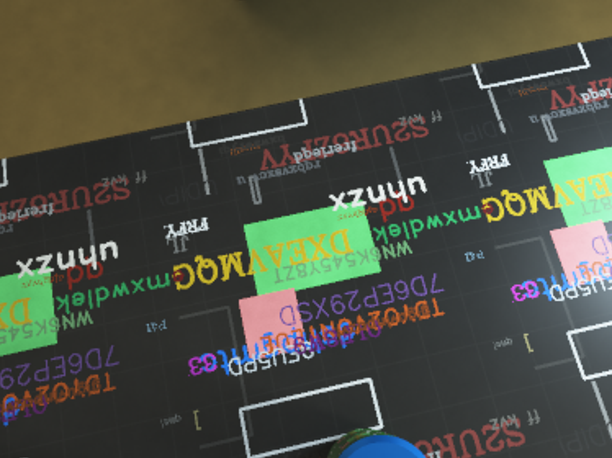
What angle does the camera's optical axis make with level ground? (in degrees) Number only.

70

